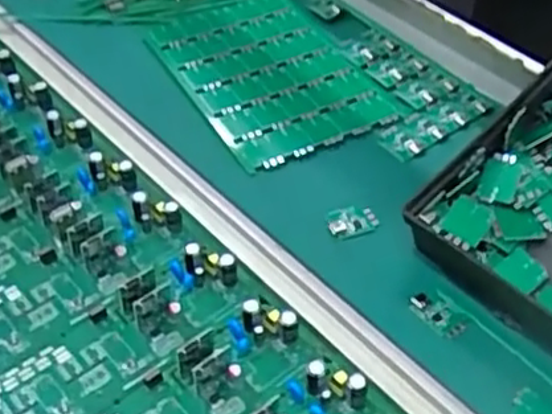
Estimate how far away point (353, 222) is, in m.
0.440
